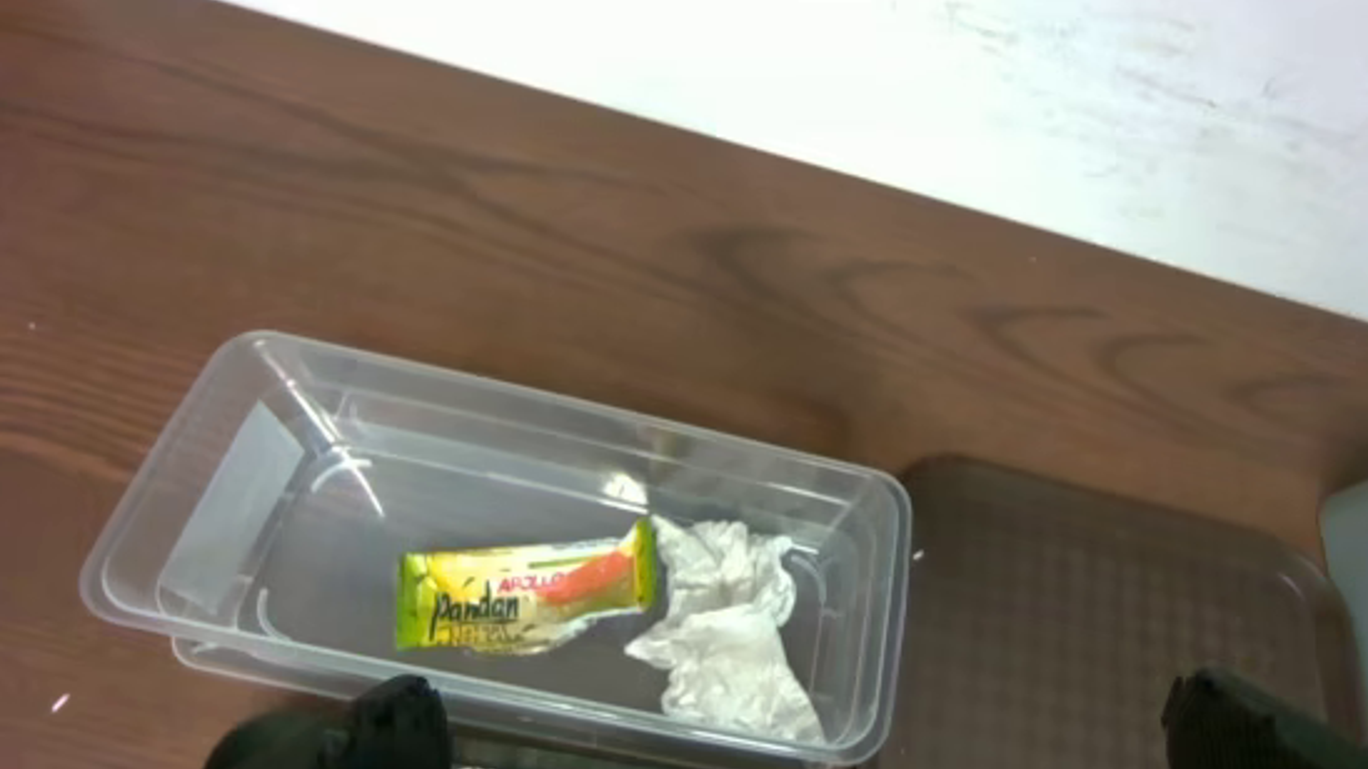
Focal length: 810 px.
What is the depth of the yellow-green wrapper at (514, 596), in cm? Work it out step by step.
Real size: about 12.8 cm
Edges: (397, 614), (656, 575)
Size in the image = sqrt((656 - 397)^2 + (614 - 575)^2) = 262 px
Depth = focal length * real size / size in the image = 810 * 12.8 / 262 = 39.6 cm
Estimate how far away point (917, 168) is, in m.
0.606
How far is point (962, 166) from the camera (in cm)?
59.6
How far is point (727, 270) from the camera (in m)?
0.559
